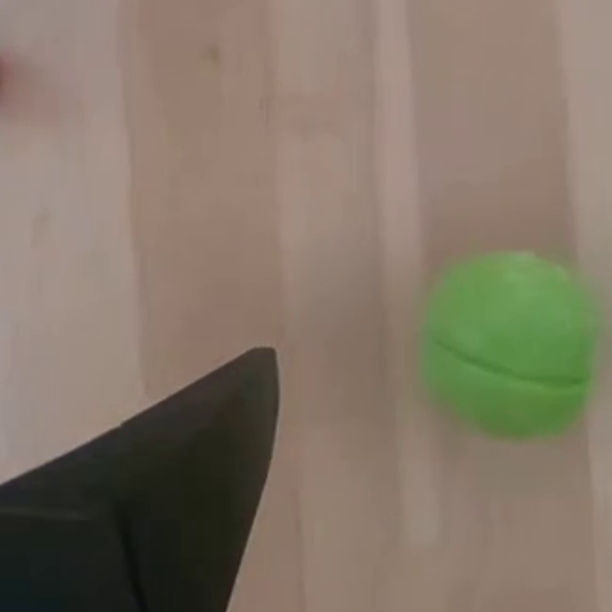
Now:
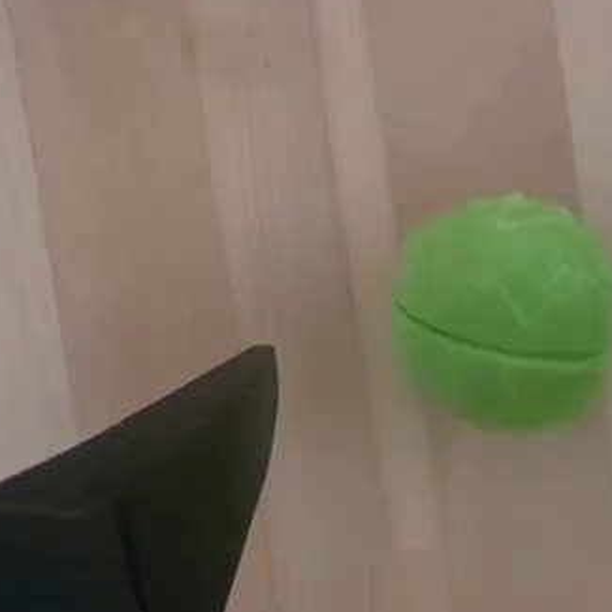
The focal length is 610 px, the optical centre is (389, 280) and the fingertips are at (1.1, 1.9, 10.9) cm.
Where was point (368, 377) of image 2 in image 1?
[391, 388]
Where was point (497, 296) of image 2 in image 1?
[506, 329]
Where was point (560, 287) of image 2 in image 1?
[554, 326]
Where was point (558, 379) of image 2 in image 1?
[550, 400]
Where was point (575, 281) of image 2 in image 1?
[566, 322]
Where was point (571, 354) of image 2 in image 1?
[562, 380]
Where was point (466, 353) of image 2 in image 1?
[478, 373]
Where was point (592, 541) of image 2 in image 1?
[569, 540]
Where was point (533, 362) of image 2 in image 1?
[531, 384]
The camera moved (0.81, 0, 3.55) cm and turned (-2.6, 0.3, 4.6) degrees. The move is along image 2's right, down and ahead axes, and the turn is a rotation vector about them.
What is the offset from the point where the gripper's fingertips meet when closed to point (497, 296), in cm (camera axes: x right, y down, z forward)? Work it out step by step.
In image 1: (506, 329)
Lens distortion: small
Corrected for the turn = (506, 329) rotated by (2.6, -0.3, -4.6) degrees = (505, 292)
Parallax in x = 505 - 497 = 8 px, too small to triangulate
Depth ≈ 12.0 cm
Right of the camera = (x - centre x) * depth / focal length = (497 - 389) * 12.0 / 610 = 2.1 cm
Down from the camera = (y - centre y) * depth / focal length = (296 - 280) * 12.0 / 610 = 0.3 cm
Offset = (right, down, depth) - fingertips = (2.1, 0.3, 12.0) - (1.1, 1.9, 10.9) = (1.0, -1.6, 1.1) cm
Between the fingers? no
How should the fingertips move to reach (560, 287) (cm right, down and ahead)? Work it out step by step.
In image 1: (554, 326)
Lens distortion: small
Corrected for the turn = (554, 326) rotated by (2.6, -0.3, -4.6) degrees = (552, 285)
Parallax in x = 552 - 560 = -8 px, too small to triangulate
Depth ≈ 11.8 cm
Right of the camera = (x - centre x) * depth / focal length = (560 - 389) * 11.8 / 610 = 3.3 cm
Down from the camera = (y - centre y) * depth / focal length = (287 - 280) * 11.8 / 610 = 0.1 cm
Offset = (right, down, depth) - fingertips = (3.3, 0.1, 11.8) - (1.1, 1.9, 10.9) = (2.2, -1.8, 0.9) cm
Between the fingers? maybe
